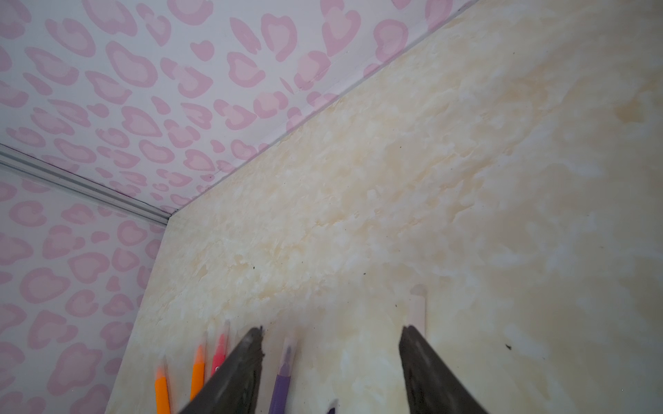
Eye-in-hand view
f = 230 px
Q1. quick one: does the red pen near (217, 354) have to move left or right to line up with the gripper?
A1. right

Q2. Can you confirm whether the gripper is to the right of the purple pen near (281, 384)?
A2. yes

